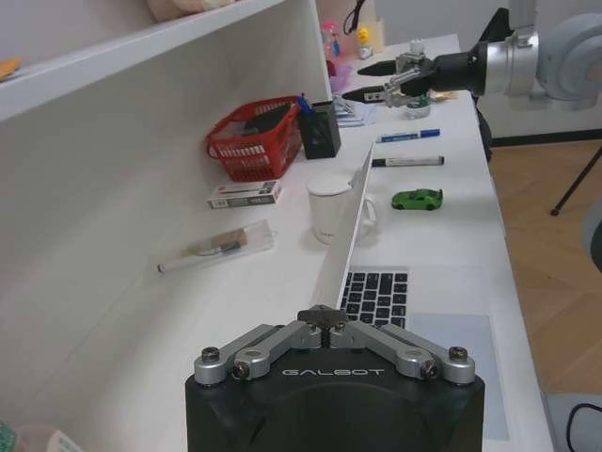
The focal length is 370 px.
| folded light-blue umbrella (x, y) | not in frame |
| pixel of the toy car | (418, 199) |
